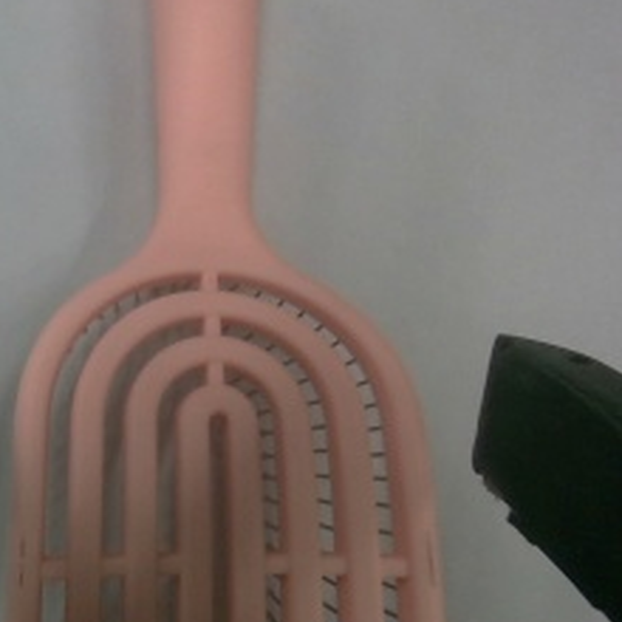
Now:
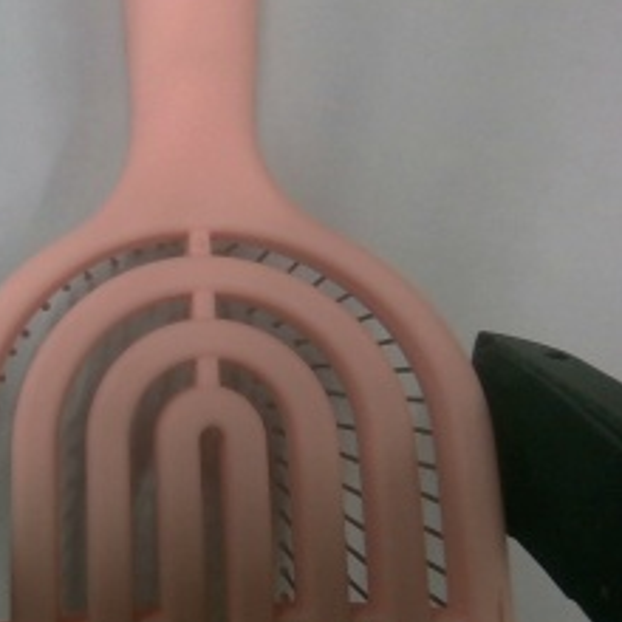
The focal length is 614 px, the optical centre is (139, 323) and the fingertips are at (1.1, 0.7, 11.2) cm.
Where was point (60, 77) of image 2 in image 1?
[99, 159]
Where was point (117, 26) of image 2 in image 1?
[144, 124]
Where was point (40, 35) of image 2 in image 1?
[86, 127]
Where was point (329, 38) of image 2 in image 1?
[307, 137]
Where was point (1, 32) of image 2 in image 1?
[55, 123]
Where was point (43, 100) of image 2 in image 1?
[86, 175]
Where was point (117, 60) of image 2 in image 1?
[143, 149]
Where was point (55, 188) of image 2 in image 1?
[90, 243]
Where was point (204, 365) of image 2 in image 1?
[213, 369]
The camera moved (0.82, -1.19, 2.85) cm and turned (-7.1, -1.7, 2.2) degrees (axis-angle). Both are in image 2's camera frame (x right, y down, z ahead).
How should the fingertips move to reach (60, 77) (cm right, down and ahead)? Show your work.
Match in image 1: (99, 159)
Lens distortion: small
With the camera's turn undone = (99, 159) rotated by (7.1, 1.7, -2.2) degrees = (108, 76)
Parallax in x = 108 - 60 = 48 px
Pixels from centre = 108 - 139 = -31 px
Depth = (focal length · move right - pixels from centre · move ahead) / parallax = (614 · 0.82 - (-31) · 2.85) / 48 = (503.48 - (-88.35)) / 48 = 591.83 / 48 = 12.3 cm
Right of the camera = (x - centre x) · depth / focal length = (60 - 139) · 12.3 / 614 = -1.6 cm
Down from the camera = (y - centre y) · depth / focal length = (77 - 323) · 12.3 / 614 = -4.9 cm
Offset = (right, down, depth) - fingertips = (-1.6, -4.9, 12.3) - (1.1, 0.7, 11.2) = (-2.7, -5.6, 1.1) cm
Is that point where the fingertips would close? no
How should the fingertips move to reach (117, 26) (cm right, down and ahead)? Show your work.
Match in image 1: (144, 124)
Lens distortion: small
With the camera's turn undone = (144, 124) rotated by (7.1, 1.7, -2.2) degrees = (153, 35)
Parallax in x = 153 - 117 = 36 px
Pixels from centre = 153 - 139 = 14 px
Depth = (focal length · move right - pixels from centre · move ahead) / parallax = (614 · 0.82 - 14 · 2.85) / 36 = (503.48 - 39.9) / 36 = 463.58 / 36 = 12.9 cm
Right of the camera = (x - centre x) · depth / focal length = (117 - 139) · 12.9 / 614 = -0.5 cm
Down from the camera = (y - centre y) · depth / focal length = (26 - 323) · 12.9 / 614 = -6.2 cm
Offset = (right, down, depth) - fingertips = (-0.5, -6.2, 12.9) - (1.1, 0.7, 11.2) = (-1.6, -6.9, 1.7) cm
Is that point where the fingertips would close? no
